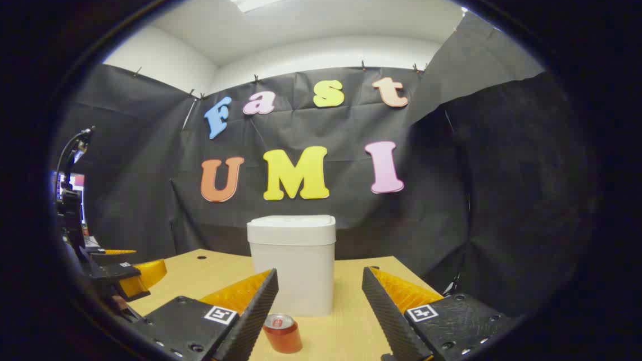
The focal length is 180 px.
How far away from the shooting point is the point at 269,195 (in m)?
0.931

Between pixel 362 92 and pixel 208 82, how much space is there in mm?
1539

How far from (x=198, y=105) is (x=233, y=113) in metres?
0.461

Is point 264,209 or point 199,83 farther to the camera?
point 199,83

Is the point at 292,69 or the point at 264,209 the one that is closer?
the point at 264,209

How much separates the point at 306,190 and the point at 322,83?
0.833m

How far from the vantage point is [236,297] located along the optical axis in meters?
0.083

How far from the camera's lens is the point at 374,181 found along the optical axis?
84.7 centimetres

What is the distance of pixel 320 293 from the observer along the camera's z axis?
0.323 metres

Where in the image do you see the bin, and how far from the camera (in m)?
(292, 262), 0.334 m

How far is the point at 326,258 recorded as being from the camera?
33.6 cm

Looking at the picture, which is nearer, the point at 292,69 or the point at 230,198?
the point at 230,198

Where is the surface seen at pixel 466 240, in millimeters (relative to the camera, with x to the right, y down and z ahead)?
(790, 344, 672)

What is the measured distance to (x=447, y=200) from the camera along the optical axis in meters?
0.751

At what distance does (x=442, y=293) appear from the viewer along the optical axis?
64.7 cm

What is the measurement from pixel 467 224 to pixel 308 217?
85.3 cm

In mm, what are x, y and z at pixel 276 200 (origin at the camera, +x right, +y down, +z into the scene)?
(-233, 116, 923)

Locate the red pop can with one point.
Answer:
[283, 332]

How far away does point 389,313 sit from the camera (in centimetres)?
6.8
